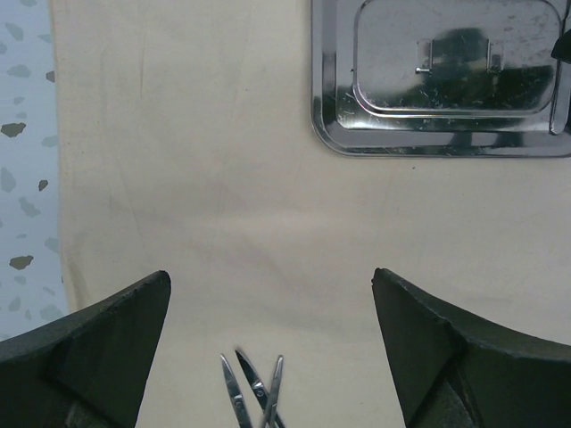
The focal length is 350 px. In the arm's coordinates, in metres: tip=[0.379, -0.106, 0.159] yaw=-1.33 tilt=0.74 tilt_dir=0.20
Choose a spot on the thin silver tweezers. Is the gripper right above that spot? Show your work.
Thin silver tweezers: pixel (268, 400)
Spot straight below the gripper: (272, 229)
Gap right in the image ≈ -0.004 m
Gap up in the image ≈ -0.155 m
Image right, in the arm's axes = (cos(yaw), sin(yaw)) = (cos(-1.33), sin(-1.33)) = (0.238, -0.971)
Image up, in the arm's axes = (-sin(yaw), cos(yaw)) = (0.971, 0.238)
Move = gap right × image right + gap up × image up = -0.004 × (0.238, -0.971) + (-0.155) × (0.971, 0.238) = (-0.151, -0.033) m
New position = tip + move = (0.379, -0.106) + (-0.151, -0.033) = (0.228, -0.139) m
Length of the move = √((-0.151)² + (-0.033)²) = 0.155 m
Lined up (within 0.02 m)? 0.155 ≥ 0.02, so no
